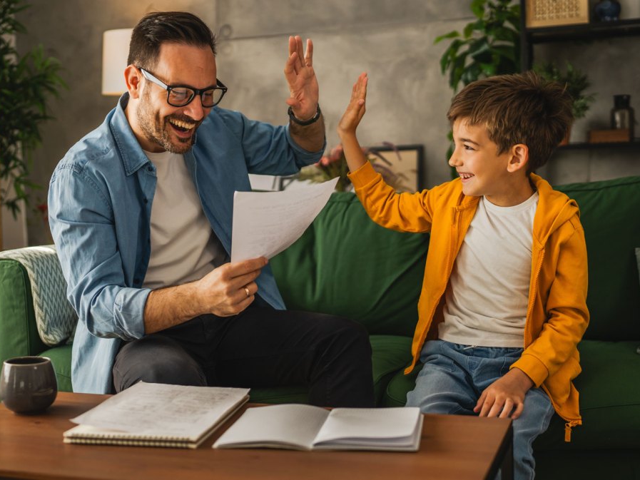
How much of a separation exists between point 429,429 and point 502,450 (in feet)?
0.37

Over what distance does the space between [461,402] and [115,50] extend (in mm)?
2575

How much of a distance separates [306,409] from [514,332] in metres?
0.68

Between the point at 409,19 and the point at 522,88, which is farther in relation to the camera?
the point at 409,19

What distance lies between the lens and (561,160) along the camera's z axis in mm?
3574

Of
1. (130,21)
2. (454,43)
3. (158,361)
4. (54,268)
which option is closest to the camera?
(158,361)

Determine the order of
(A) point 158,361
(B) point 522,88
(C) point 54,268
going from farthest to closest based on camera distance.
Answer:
(C) point 54,268, (B) point 522,88, (A) point 158,361

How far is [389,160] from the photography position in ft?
12.2

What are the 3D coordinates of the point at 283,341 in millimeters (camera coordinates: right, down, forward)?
(-80, 224, 1700)

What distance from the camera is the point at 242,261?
141 cm

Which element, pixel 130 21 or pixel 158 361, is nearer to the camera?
pixel 158 361

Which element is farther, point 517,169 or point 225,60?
point 225,60

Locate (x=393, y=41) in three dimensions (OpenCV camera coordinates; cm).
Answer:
(35, -95, 370)

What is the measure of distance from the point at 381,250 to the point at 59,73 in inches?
106

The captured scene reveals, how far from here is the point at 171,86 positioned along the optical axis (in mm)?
1659

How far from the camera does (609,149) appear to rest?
3500 mm

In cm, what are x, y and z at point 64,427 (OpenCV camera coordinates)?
(-40, 29, 121)

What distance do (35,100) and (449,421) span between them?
2.91 meters

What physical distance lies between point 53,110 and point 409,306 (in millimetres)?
2804

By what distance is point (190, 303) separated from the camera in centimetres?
146

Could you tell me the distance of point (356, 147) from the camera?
6.34 ft

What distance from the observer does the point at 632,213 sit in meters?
2.11

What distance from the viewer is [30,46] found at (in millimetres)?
4267
